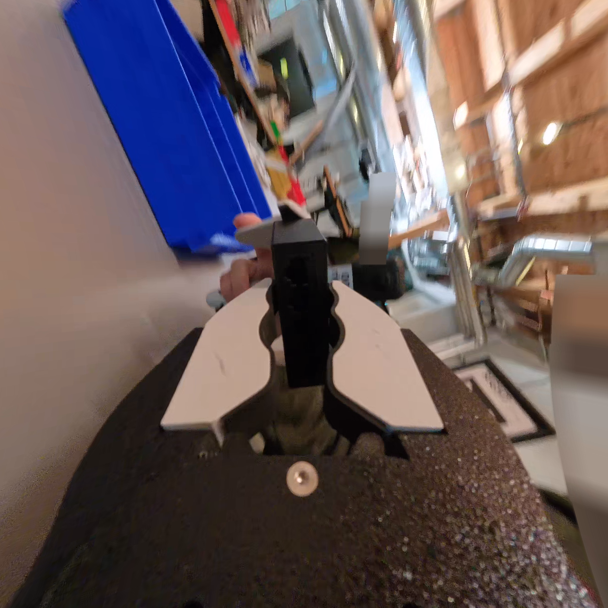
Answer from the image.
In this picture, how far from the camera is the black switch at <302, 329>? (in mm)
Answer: 125 millimetres
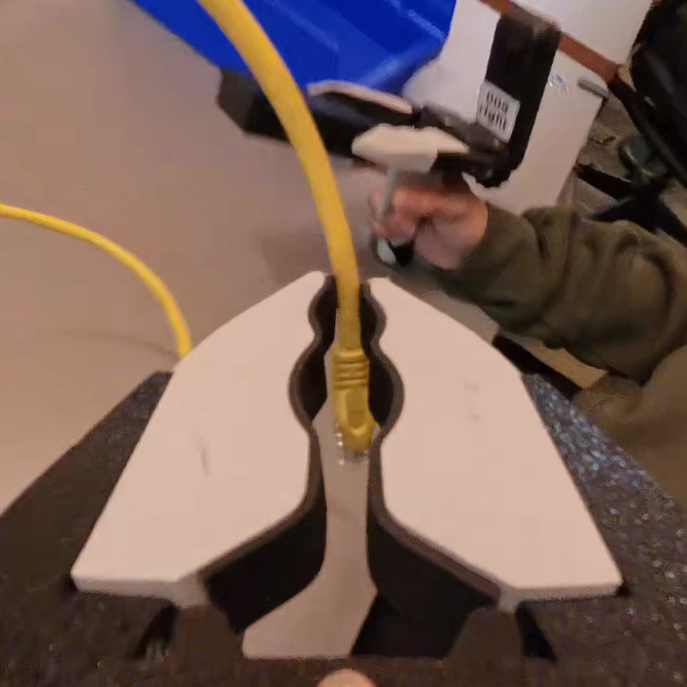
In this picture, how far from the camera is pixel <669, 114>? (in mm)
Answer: 1257 millimetres
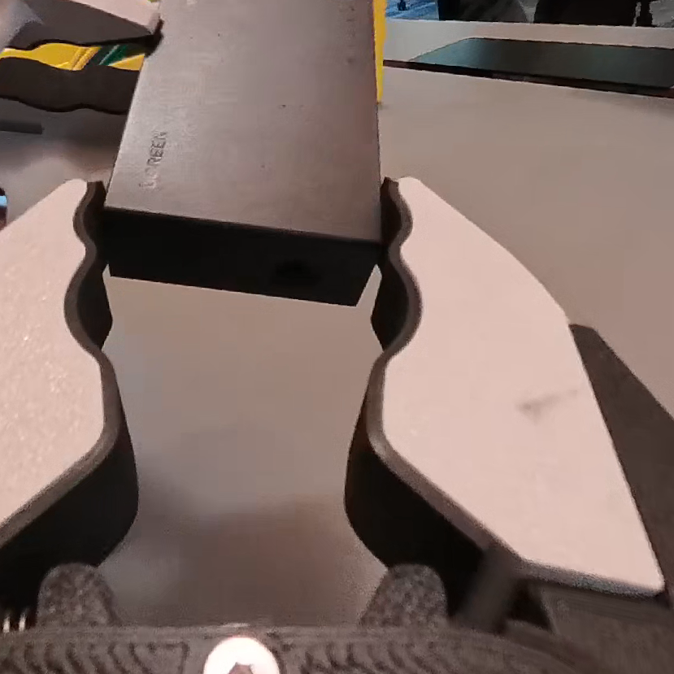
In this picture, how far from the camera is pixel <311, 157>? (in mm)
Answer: 126 millimetres
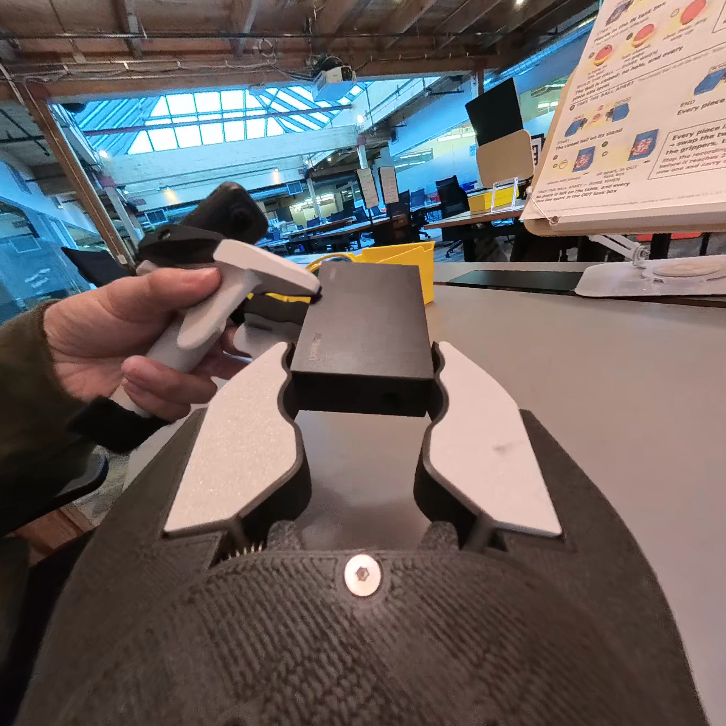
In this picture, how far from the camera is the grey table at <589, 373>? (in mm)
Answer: 273 millimetres
